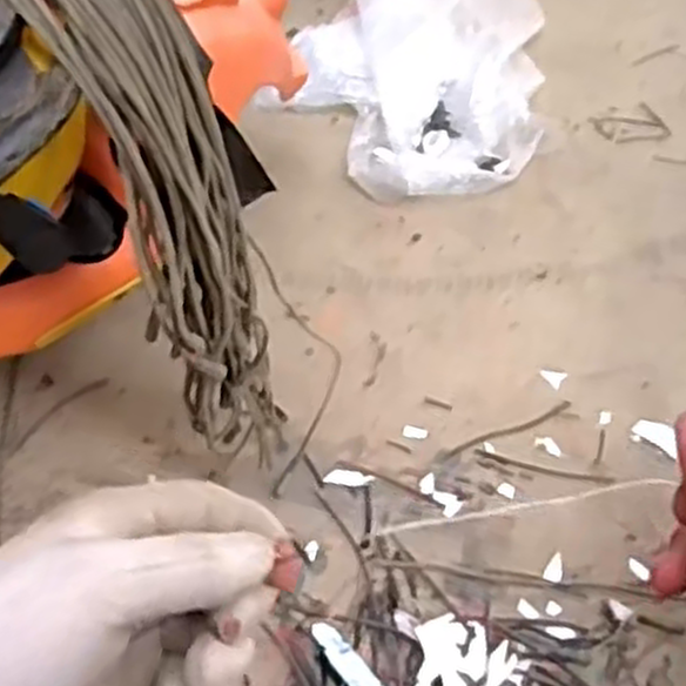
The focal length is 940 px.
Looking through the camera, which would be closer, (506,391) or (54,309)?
(54,309)

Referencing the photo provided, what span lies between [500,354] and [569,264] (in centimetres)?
14.0

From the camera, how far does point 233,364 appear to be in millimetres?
698

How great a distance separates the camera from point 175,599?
299 mm

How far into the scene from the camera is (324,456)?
910 millimetres

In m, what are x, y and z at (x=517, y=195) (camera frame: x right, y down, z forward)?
(0.201, -0.172, 1.090)

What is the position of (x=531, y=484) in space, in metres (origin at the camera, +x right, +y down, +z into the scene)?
(0.173, 0.129, 0.902)

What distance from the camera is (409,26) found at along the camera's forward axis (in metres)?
1.203

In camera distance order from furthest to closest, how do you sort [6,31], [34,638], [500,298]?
[500,298] > [6,31] > [34,638]

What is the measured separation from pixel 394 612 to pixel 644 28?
0.852 metres

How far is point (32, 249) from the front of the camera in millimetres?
489

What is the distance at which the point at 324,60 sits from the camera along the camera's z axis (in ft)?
3.817

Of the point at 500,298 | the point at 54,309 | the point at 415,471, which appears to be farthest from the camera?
the point at 500,298

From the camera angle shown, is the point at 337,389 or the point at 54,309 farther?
the point at 337,389

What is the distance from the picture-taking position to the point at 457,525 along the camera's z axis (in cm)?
88.0

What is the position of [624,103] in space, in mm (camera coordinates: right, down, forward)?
(354, -302, 1183)

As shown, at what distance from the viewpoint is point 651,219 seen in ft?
3.534

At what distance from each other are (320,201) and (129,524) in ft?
2.577

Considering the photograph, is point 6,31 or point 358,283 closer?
point 6,31

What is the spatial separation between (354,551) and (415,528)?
6.0 centimetres

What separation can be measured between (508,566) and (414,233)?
382mm

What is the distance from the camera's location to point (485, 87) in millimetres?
1152

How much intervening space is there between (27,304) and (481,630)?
1.526ft
